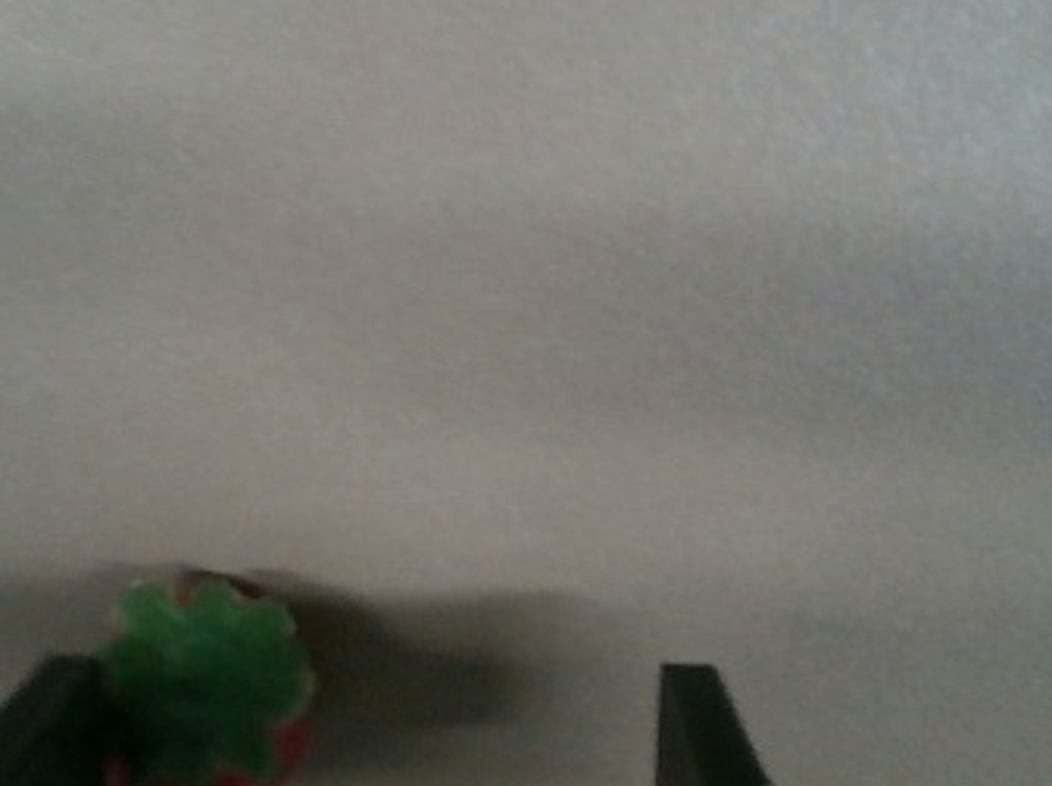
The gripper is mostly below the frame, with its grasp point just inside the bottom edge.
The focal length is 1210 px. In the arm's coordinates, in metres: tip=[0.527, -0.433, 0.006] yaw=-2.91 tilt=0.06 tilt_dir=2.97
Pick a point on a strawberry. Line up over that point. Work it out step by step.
Strawberry: at (204, 706)
Spot straight below the gripper: (384, 719)
Gap right in the picture ≈ -0.022 m
Gap up in the picture ≈ 0.013 m
Picture right, in the arm's axes = (cos(yaw), sin(yaw)) = (cos(-2.91), sin(-2.91)) = (-0.973, -0.230)
Picture up, in the arm's axes = (-sin(yaw), cos(yaw)) = (0.230, -0.973)
Move = gap right × picture right + gap up × picture up = -0.022 × (-0.973, -0.230) + 0.013 × (0.230, -0.973) = (0.024, -0.008) m
New position = tip + move = (0.527, -0.433) + (0.024, -0.008) = (0.551, -0.441) m
Distance to move = √(0.024² + (-0.008)²) = 0.025 m
Already lined up (within 0.02 m)? 0.025 ≥ 0.02, so no
